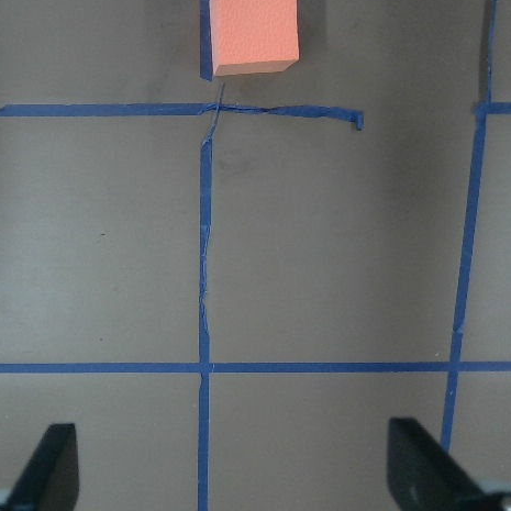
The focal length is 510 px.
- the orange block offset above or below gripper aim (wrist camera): up by 0.200m
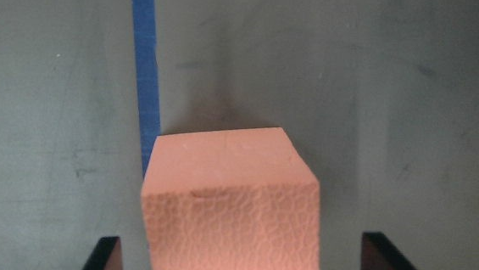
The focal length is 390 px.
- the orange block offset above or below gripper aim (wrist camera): up by 0.029m
